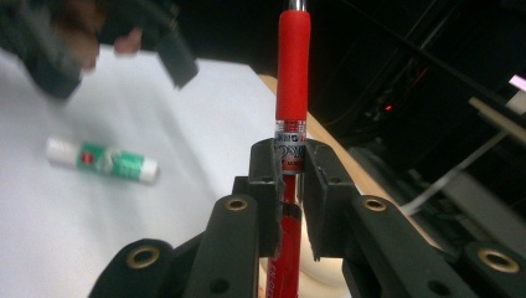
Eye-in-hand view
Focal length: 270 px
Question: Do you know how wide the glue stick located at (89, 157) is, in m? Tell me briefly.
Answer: The real-world width of the glue stick located at (89, 157) is close to 0.024 m.

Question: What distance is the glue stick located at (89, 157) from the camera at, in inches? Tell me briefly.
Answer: Looking through the camera, the glue stick located at (89, 157) is about 9.9 in away.

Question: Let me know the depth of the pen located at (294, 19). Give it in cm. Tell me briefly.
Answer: In camera coordinates, the pen located at (294, 19) has a depth of 9.9 cm.

